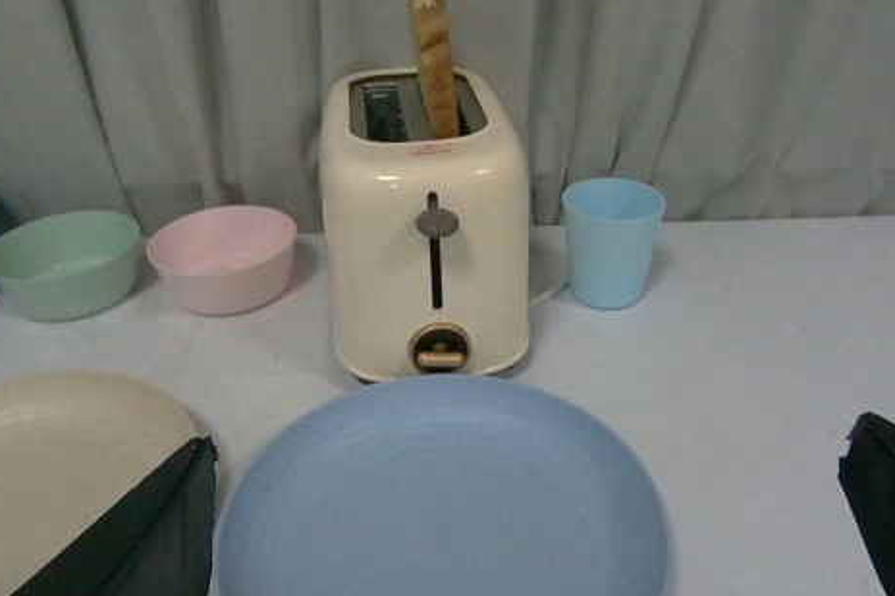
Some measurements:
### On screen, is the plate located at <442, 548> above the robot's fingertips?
No.

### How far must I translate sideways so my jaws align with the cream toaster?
Close to 16 mm to the left.

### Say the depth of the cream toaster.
Around 439 mm.

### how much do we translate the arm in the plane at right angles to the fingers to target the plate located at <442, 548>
Correction is 6 mm to the left and 256 mm down.

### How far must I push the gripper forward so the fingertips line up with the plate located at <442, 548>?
197 mm ahead.

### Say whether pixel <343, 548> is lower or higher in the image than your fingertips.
Pixel <343, 548> is lower in the image.

